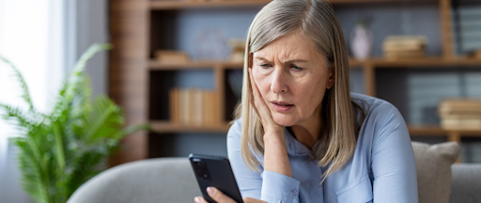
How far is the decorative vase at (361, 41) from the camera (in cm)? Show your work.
Opposite edges: (362, 23), (360, 59)
Real size ≈ 24.9 cm
Apparent size = √((362 - 360)² + (59 - 23)²) = 36 px
Focal length ≈ 440 px
Depth = focal length × real size / apparent size = 440 × 24.9 / 36 = 304.3 cm
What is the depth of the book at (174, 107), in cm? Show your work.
Opposite edges: (174, 87), (174, 123)
Real size ≈ 26.4 cm
Apparent size = 123 - 87 = 36 px
Depth = focal length × real size / apparent size = 440 × 26.4 / 36 = 322.7 cm
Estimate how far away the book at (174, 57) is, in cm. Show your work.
Opposite edges: (155, 56), (189, 57)
Real size ≈ 25.3 cm
Apparent size = √((189 - 155)² + (57 - 56)²) = 34 px
Depth = focal length × real size / apparent size = 440 × 25.3 / 34 = 327.4 cm
